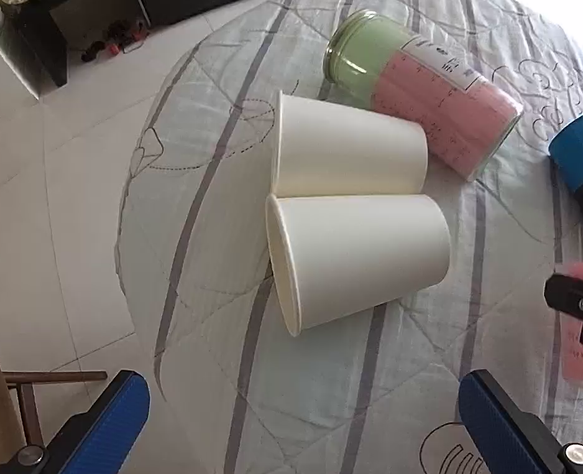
<question>Camera distance of the spot at pixel <437, 122>?
(A) 10.4cm
(B) 4.9cm
(C) 22.3cm
(D) 47.8cm</question>
<answer>C</answer>
<question>Give me the range from the camera to the spot at pixel <551, 75>.
(A) 59.5cm
(B) 29.5cm
(C) 14.6cm</question>
<answer>B</answer>
<question>Quick one: depth of the spot at pixel <471, 206>?
(A) 24.6cm
(B) 38.7cm</question>
<answer>A</answer>
<question>In this picture, how far from the camera is the spot at pixel <411, 360>?
(A) 6.6cm
(B) 11.7cm
(C) 21.0cm
(D) 3.7cm</question>
<answer>C</answer>
<question>Which is closer to the camera if you compare the spot at pixel <255, 446> and the spot at pixel <556, 149>?
(A) the spot at pixel <556, 149>
(B) the spot at pixel <255, 446></question>
<answer>B</answer>
<question>What is the distance between the camera and the spot at pixel <459, 110>?
(A) 21.2cm
(B) 12.0cm
(C) 6.8cm
(D) 3.9cm</question>
<answer>A</answer>
